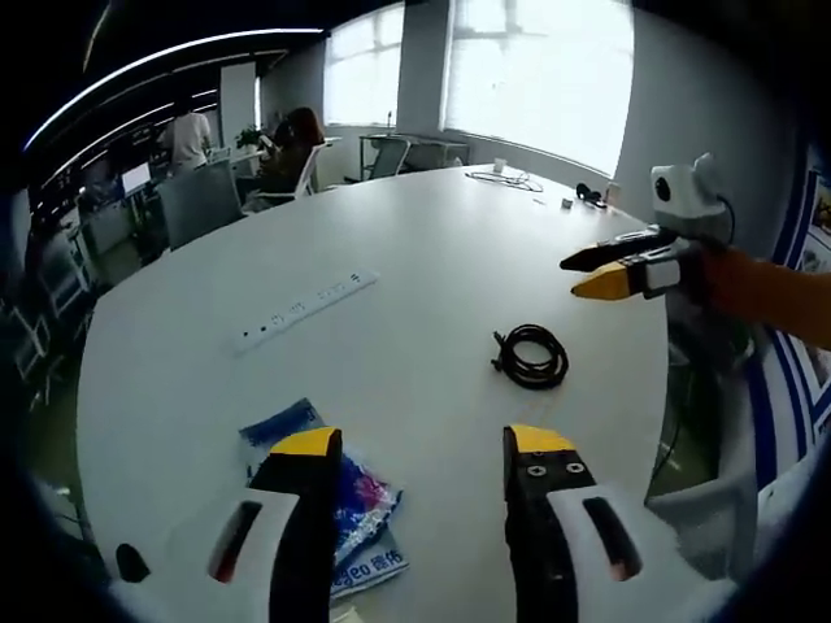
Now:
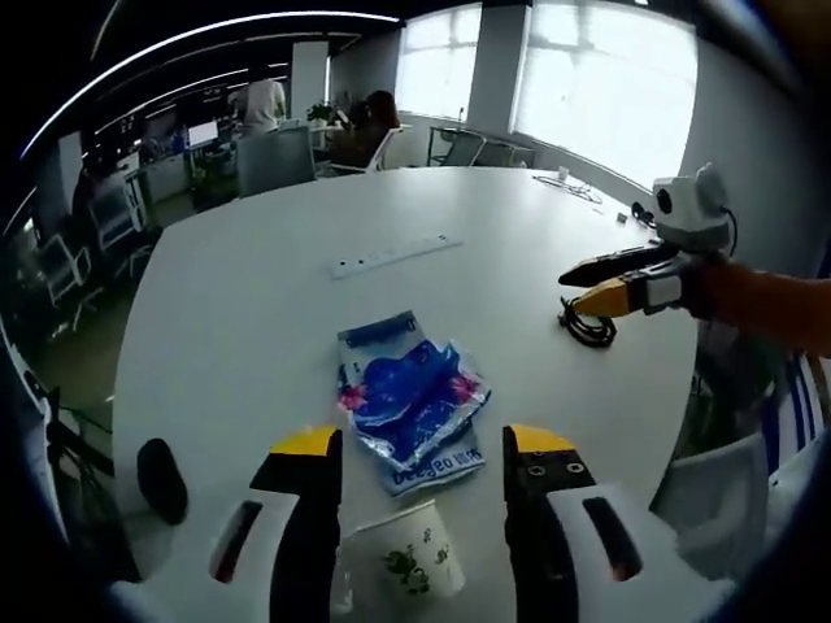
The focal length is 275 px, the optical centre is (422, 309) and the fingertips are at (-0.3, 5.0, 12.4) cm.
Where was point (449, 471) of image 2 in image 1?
[368, 578]
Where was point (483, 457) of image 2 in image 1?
[404, 559]
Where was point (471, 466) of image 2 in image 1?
[392, 570]
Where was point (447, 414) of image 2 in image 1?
[355, 522]
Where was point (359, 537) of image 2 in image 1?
out of view
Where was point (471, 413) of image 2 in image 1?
[383, 518]
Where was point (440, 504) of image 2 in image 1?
[362, 611]
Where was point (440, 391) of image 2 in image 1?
[345, 496]
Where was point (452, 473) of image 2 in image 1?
[371, 579]
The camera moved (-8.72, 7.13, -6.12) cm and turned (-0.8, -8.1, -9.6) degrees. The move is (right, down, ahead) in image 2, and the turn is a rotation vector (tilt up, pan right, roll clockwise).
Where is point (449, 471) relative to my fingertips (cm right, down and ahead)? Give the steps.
In image 1: (368, 578)
Lens distortion: too large to triangulate
Depth by eye ≈ 21.7 cm
Right of the camera ≈ 2.5 cm
Down from the camera ≈ 14.7 cm
From the fingertips = (right, down, depth) - fingertips = (2.5, 14.7, 21.7) - (-0.3, 5.0, 12.4) = (2.8, 9.7, 9.3) cm
Between the fingers? no
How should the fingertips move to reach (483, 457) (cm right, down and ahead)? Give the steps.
In image 1: (404, 559)
Lens distortion: too large to triangulate
Depth by eye ≈ 23.7 cm
Right of the camera ≈ 6.0 cm
Down from the camera ≈ 14.6 cm
From the fingertips = (right, down, depth) - fingertips = (6.0, 14.6, 23.7) - (-0.3, 5.0, 12.4) = (6.3, 9.6, 11.3) cm
Between the fingers? no
